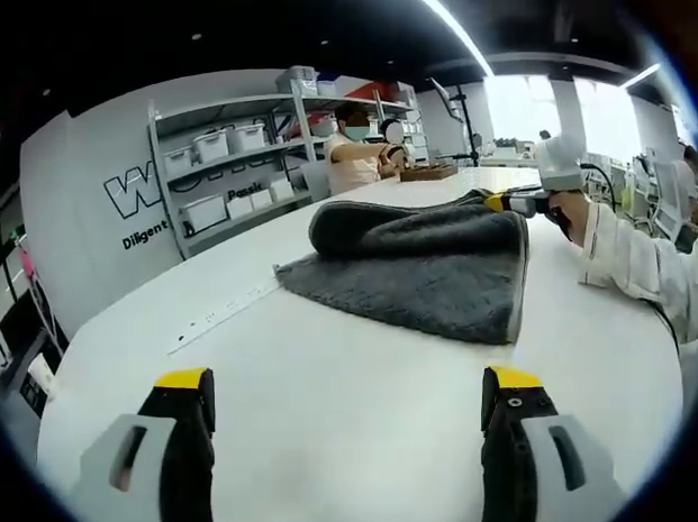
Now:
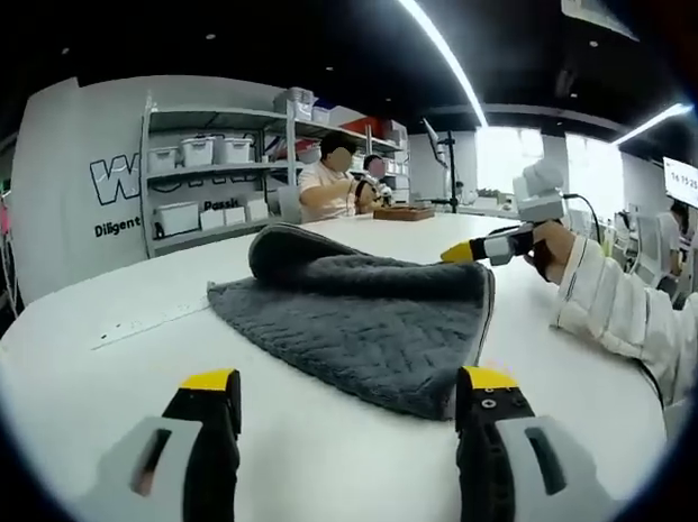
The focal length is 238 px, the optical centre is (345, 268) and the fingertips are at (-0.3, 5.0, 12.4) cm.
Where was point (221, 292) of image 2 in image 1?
[290, 271]
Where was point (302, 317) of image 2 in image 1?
[375, 279]
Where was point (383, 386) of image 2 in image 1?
[457, 323]
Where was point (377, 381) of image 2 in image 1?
[451, 320]
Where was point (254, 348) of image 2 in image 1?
[340, 313]
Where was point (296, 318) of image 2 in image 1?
[370, 281]
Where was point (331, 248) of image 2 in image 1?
[387, 215]
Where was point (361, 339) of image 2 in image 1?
[431, 290]
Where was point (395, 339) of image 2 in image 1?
[456, 287]
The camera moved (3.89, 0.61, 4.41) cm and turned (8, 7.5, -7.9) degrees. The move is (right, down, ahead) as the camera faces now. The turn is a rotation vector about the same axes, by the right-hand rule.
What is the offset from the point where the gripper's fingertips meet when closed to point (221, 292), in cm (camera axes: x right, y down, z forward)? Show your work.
Same point in image 1: (290, 271)
Lens distortion: too large to triangulate
Depth by eye ~ 30.7 cm
Right of the camera ~ -17.7 cm
Down from the camera ~ 3.5 cm
Offset = (right, down, depth) - fingertips = (-17.7, 3.5, 30.7) - (-0.3, 5.0, 12.4) = (-17.4, -1.5, 18.3) cm
If I closed now, would that point be between the fingertips? no
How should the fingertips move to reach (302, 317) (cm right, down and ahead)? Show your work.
Same point in image 1: (375, 279)
Lens distortion: small
Without the rotation = (375, 279) rotated by (-8, -7.5, 7.9) degrees = (340, 314)
Disparity in x = 340 - 302 = 38 px
Pixels from centre = 340 - 345 = -5 px
Depth = (focal length * move right - pixels from centre * move ahead) / disparity = (238 * 3.89 - (-5) * 4.41) / 38 = (925.82 - (-22.05)) / 38 = 947.87 / 38 = 24.9 cm
Right of the camera ~ -4.6 cm
Down from the camera ~ 5.3 cm
Offset = (right, down, depth) - fingertips = (-4.6, 5.3, 24.9) - (-0.3, 5.0, 12.4) = (-4.3, 0.3, 12.5) cm
If I closed now, would that point be between the fingertips? no
